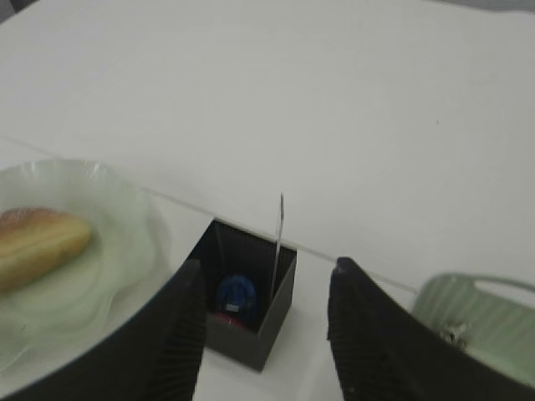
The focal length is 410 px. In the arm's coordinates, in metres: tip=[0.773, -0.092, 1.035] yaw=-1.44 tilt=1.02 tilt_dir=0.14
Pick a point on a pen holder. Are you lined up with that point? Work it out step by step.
Pen holder: at (227, 251)
Going straight down, the gripper lands at: (265, 394)
Offset right in the picture ≈ -0.031 m
Offset up in the picture ≈ 0.103 m
Picture right, in the arm's axes = (cos(yaw), sin(yaw)) = (cos(-1.44), sin(-1.44)) = (0.130, -0.991)
Picture up, in the arm's axes = (-sin(yaw), cos(yaw)) = (0.991, 0.130)
Move = offset right × picture right + offset up × picture up = -0.031 × (0.130, -0.991) + 0.103 × (0.991, 0.130) = (0.098, 0.044) m
New position = tip + move = (0.773, -0.092) + (0.098, 0.044) = (0.871, -0.048) m
Length of the move = √(0.098² + 0.044²) = 0.107 m
Lined up (within 0.02 m)? 0.107 ≥ 0.02, so no
